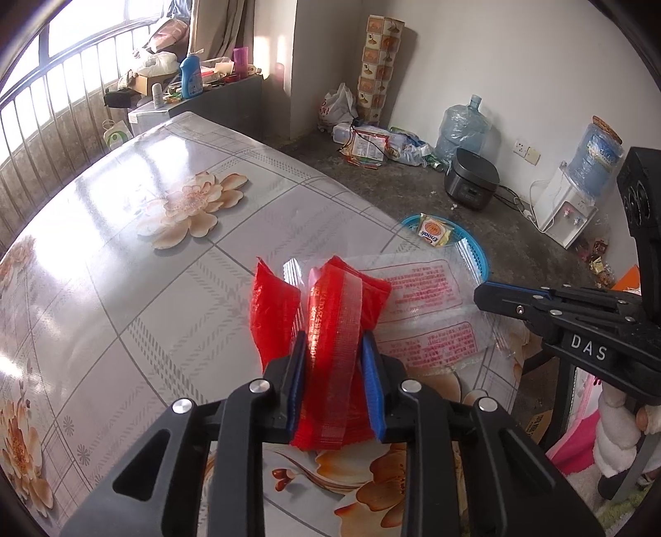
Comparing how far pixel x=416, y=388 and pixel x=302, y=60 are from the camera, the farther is pixel x=302, y=60.
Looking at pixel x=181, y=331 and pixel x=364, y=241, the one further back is pixel x=364, y=241.
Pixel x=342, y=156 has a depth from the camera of 121.2 centimeters.
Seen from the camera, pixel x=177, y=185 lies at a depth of 22.0 centimeters.
